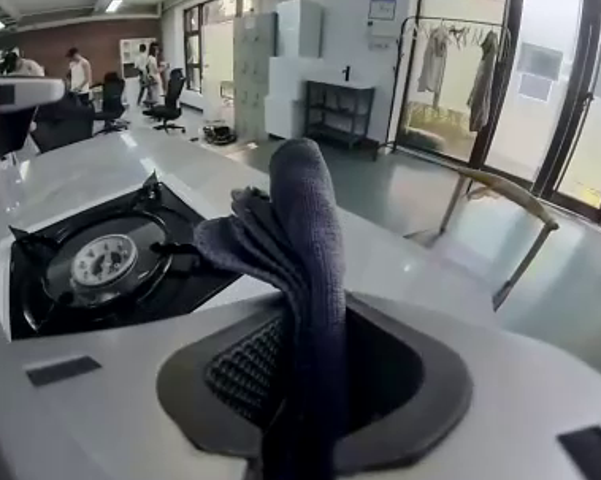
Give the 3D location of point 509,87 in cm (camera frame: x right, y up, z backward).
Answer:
(196.3, 130.2, -145.2)

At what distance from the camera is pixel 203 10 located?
349.1 cm

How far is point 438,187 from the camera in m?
1.934

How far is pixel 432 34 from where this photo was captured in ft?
4.454

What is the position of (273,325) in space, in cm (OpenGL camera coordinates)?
(-1.2, -3.7, -10.6)

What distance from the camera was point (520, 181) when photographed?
1.834 m

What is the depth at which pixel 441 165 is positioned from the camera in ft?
7.479

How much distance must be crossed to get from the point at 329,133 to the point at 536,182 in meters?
2.318

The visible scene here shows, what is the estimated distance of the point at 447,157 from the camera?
2.222m

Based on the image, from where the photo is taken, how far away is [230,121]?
12.404 feet

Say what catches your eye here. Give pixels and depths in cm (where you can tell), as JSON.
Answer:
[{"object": "cloth", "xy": [306, 230], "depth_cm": 9.8}, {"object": "stove", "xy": [97, 262]}]

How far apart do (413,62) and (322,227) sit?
2.777 m

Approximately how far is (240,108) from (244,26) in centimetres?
118.5

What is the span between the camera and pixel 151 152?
0.584 meters

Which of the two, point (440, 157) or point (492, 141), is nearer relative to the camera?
point (492, 141)

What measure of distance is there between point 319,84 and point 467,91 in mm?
1549

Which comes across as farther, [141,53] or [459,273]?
[141,53]

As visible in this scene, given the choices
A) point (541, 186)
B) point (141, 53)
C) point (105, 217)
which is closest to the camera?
point (105, 217)
